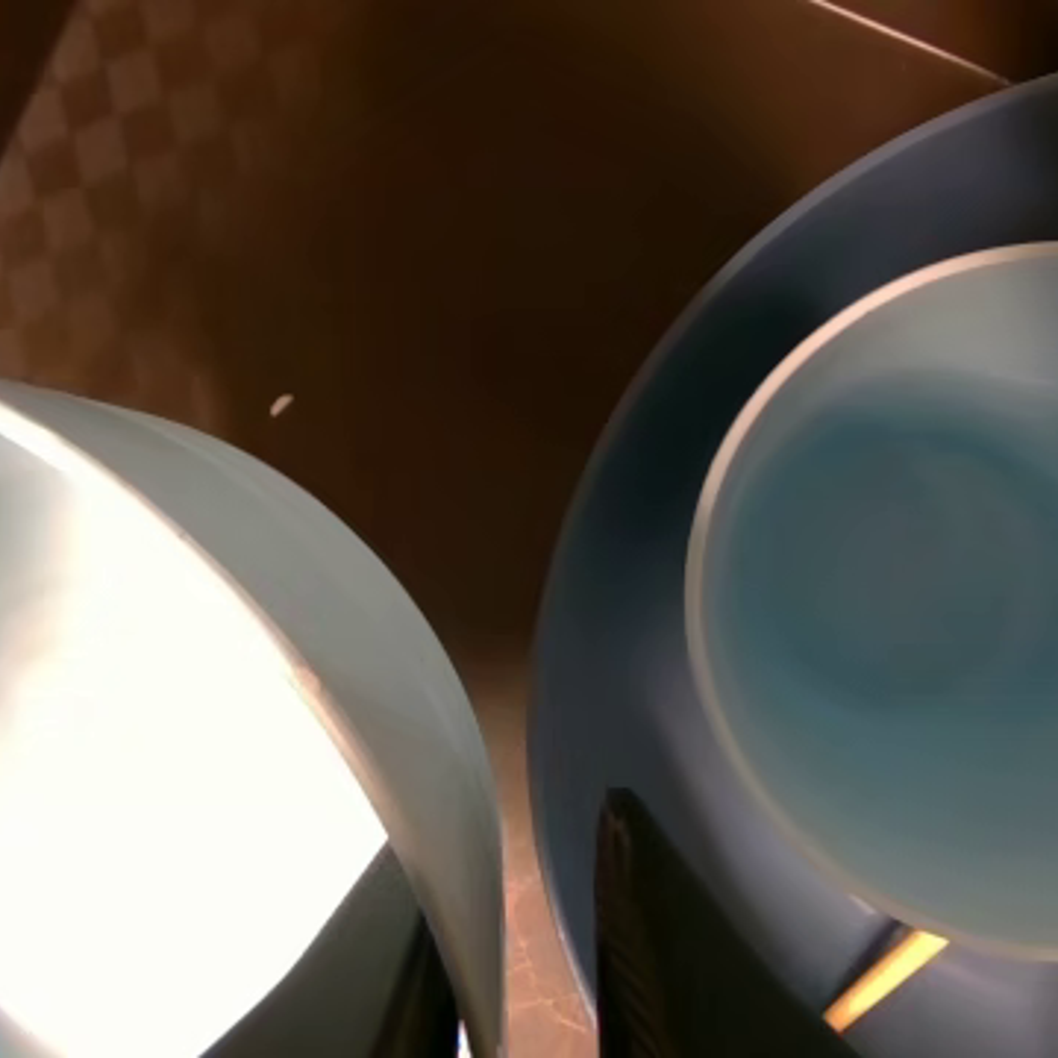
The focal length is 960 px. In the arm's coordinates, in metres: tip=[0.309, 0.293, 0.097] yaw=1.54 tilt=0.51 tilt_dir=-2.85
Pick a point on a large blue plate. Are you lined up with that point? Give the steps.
Large blue plate: at (603, 589)
Going straight down, the gripper lands at: (568, 764)
Gap right in the picture ~ 0.005 m
Gap up in the picture ~ 0.028 m
Picture right, in the arm's axes = (cos(yaw), sin(yaw)) = (cos(1.54), sin(1.54)) = (0.031, 1.000)
Picture up, in the arm's axes = (-sin(yaw), cos(yaw)) = (-1.000, 0.031)
Move = gap right * picture right + gap up * picture up = 0.005 * (0.031, 1.000) + 0.028 * (-1.000, 0.031) = (-0.028, 0.006) m
Goal = tip + move = (0.309, 0.293) + (-0.028, 0.006) = (0.281, 0.299) m
Distance to move = sqrt((-0.028)**2 + 0.006**2) = 0.029 m
Lined up (within 0.02 m)? 0.029 >= 0.02, so no
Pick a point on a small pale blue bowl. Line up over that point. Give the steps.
Small pale blue bowl: at (1044, 589)
Going straight down, the gripper lands at: (568, 764)
Gap right in the picture ~ 0.083 m
Gap up in the picture ~ 0.028 m
Picture right, in the arm's axes = (cos(yaw), sin(yaw)) = (cos(1.54), sin(1.54)) = (0.031, 1.000)
Picture up, in the arm's axes = (-sin(yaw), cos(yaw)) = (-1.000, 0.031)
Move = gap right * picture right + gap up * picture up = 0.083 * (0.031, 1.000) + 0.028 * (-1.000, 0.031) = (-0.025, 0.084) m
Goal = tip + move = (0.309, 0.293) + (-0.025, 0.084) = (0.284, 0.377) m
Distance to move = sqrt((-0.025)**2 + 0.084**2) = 0.088 m
Lined up to begin with (within 0.02 m)? 0.088 >= 0.02, so no
